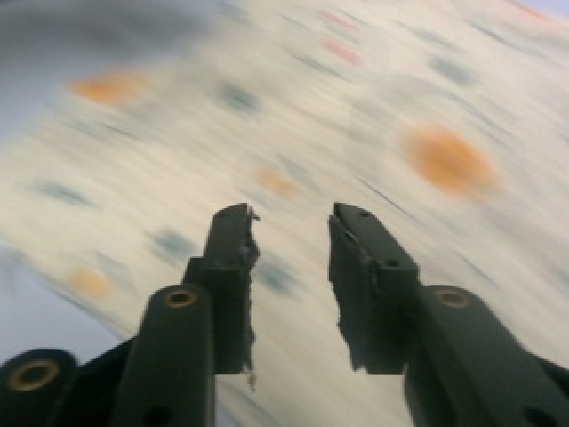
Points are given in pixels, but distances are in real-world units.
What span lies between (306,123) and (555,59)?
15.0 cm

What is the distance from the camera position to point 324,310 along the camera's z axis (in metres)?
0.16

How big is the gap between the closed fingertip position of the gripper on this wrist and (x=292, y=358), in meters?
0.06

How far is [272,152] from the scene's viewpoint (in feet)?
0.65

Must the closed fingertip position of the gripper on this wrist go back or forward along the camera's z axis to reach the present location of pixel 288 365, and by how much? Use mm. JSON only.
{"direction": "forward", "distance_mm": 38}

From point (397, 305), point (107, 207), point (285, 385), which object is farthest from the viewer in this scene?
point (107, 207)

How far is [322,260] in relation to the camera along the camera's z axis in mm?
172

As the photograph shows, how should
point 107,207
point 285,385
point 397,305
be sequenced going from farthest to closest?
point 107,207 → point 285,385 → point 397,305

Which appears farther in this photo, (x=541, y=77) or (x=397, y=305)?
(x=541, y=77)

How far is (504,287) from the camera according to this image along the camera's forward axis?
16.8 cm

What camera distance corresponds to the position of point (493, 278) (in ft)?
0.56

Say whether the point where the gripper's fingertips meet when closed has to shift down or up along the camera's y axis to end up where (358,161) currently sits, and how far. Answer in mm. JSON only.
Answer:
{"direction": "up", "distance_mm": 33}

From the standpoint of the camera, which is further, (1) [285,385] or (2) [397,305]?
(1) [285,385]

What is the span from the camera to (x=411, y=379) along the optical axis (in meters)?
0.07

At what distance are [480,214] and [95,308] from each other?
0.582 ft

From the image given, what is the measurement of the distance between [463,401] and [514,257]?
0.468 feet

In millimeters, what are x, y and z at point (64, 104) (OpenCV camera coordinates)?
(-127, -64, 214)

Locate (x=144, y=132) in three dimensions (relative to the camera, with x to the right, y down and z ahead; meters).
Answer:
(-0.076, -0.044, 0.205)

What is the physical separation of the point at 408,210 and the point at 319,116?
0.229 feet

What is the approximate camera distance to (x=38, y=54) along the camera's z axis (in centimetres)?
23.4

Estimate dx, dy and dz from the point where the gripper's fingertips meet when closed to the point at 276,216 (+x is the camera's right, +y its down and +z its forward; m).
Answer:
(-0.005, -0.005, 0.069)

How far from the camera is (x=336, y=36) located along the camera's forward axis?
24.1cm

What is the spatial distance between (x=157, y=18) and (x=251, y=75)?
3.33 inches

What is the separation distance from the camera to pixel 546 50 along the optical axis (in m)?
0.23

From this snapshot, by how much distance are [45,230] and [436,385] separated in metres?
0.18

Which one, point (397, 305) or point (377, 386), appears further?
point (377, 386)

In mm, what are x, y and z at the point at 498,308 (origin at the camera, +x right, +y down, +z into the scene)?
(87, 39, 163)
